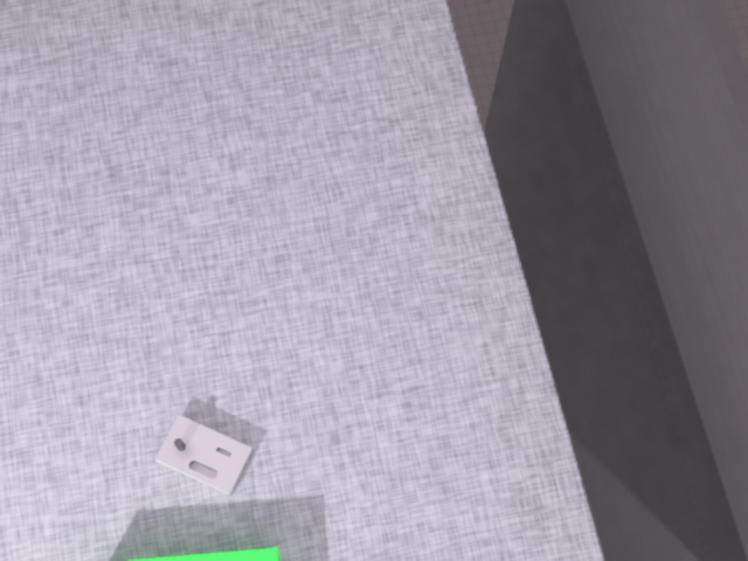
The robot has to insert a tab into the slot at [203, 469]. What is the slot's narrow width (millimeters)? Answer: 8
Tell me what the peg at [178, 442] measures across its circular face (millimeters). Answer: 8
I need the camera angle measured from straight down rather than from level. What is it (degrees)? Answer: 20
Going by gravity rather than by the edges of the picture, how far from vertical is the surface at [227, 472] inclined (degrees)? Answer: 90
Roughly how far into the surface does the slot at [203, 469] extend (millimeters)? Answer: 11
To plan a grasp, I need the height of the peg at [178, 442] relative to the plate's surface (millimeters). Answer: 18
